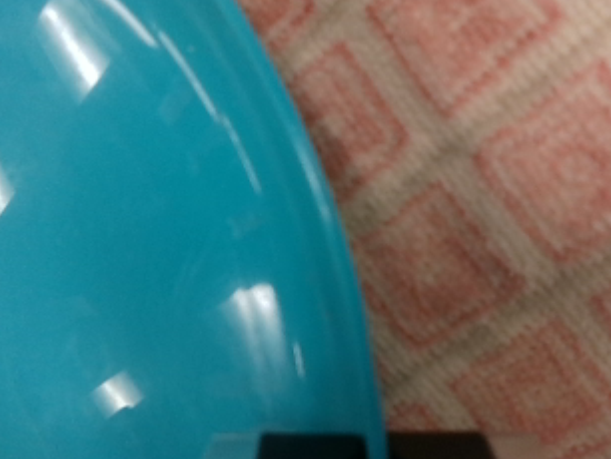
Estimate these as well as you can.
Q: How far back from the lens is the plate at (150,228), in metres? A rough figure will do.
A: approximately 0.09 meters
Q: Depth estimate for the cloth at (490,208), please. (Unit: metres) A rough figure will do.
A: approximately 0.08 meters
Q: The cloth at (490,208) is how far from the spot at pixel (358,184), in metres? A rough figure will do.
A: approximately 0.02 meters
Q: Does the spot at pixel (214,372) fall at a range of less than 0.2 meters from the camera? Answer yes or no.
A: yes
Q: Estimate, in the real 3D scene, the distance from the spot at pixel (20,170) to the plate at (150,228). (Unit: metres) A rough figure will do.
A: approximately 0.02 meters
Q: Guess how far the spot at pixel (476,76) is from the lens. (Unit: metres) A rough figure will do.
A: approximately 0.07 meters
Q: What is the depth value of the spot at pixel (20,170), in metres? A rough figure will do.
A: approximately 0.09 meters
